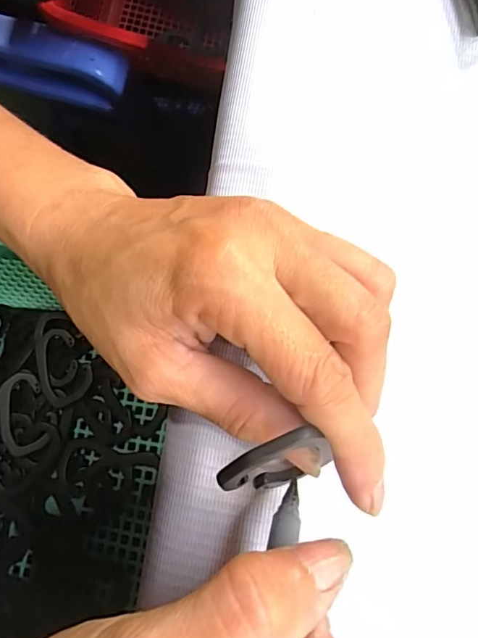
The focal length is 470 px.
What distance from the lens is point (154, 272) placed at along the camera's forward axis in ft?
0.417

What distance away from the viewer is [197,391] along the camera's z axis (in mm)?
141

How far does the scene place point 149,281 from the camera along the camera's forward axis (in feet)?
0.421

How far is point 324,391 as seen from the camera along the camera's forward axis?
0.397 feet

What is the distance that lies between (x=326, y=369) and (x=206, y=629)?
6.4 cm

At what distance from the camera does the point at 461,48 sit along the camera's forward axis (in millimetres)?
194

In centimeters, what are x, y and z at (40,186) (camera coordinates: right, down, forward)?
(-7.2, -4.8, 16.4)

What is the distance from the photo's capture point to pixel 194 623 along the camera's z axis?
116 mm

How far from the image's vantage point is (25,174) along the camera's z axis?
0.551 ft

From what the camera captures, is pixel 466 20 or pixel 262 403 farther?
pixel 466 20

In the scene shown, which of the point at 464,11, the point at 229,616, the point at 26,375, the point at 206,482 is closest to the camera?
the point at 229,616

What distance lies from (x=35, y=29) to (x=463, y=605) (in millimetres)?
496

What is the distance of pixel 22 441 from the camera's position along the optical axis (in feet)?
1.067

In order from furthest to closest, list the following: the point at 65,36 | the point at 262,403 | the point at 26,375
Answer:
the point at 65,36
the point at 26,375
the point at 262,403

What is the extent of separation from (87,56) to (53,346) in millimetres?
254

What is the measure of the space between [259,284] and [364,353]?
3.4 centimetres

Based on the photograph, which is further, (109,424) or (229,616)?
(109,424)

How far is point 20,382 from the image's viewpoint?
1.121 feet

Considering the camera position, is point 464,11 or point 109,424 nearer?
point 464,11

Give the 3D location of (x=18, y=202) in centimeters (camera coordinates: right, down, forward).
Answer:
(-7.8, -4.1, 16.1)

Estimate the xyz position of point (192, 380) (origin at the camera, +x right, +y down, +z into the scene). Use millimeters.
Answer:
(-14, 17, 140)
